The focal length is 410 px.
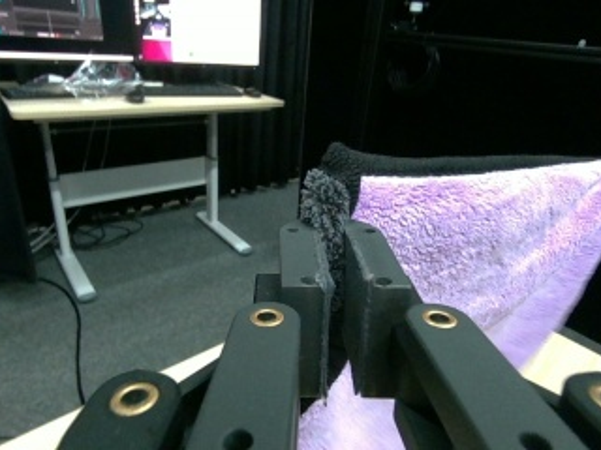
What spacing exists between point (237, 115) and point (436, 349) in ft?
8.847

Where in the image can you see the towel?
[496, 246]

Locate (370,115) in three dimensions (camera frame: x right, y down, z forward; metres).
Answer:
(0.177, -0.278, 1.035)

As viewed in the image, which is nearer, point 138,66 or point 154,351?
point 154,351

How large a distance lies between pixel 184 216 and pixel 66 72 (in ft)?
3.362

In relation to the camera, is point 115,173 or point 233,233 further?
point 233,233

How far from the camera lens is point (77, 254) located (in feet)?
6.406

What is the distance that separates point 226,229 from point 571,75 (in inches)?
69.30

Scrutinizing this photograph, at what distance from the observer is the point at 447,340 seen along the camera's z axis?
6.5 cm

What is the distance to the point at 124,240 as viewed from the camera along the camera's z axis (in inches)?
83.37

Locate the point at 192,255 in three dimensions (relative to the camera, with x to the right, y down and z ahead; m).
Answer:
(-0.544, 0.155, 2.037)

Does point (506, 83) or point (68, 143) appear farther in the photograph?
point (68, 143)

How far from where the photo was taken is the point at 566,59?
789 millimetres

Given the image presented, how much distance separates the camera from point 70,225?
7.008 ft

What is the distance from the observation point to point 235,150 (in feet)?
8.951

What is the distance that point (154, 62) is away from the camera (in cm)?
181.5

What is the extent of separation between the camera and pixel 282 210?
265.1 centimetres

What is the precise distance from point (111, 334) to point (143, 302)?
20.5 centimetres
